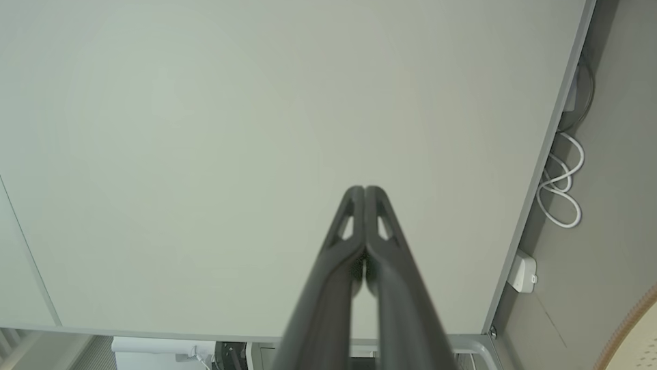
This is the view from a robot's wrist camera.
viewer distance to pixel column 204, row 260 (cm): 83.8
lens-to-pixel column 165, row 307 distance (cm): 91.5
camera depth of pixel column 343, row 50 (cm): 60.3
